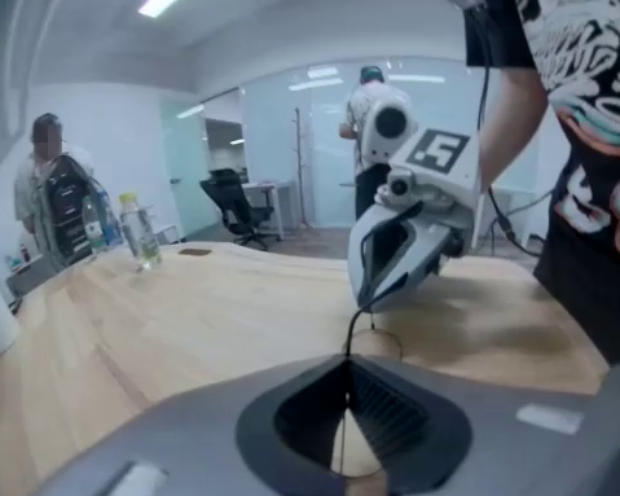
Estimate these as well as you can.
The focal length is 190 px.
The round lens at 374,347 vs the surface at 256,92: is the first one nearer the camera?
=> yes
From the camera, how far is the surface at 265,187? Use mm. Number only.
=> 2558
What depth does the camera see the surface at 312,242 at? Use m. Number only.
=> 2.644
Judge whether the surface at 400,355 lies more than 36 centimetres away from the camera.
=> no
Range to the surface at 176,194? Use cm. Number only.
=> 315.3
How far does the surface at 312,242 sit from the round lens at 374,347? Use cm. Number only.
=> 248.5
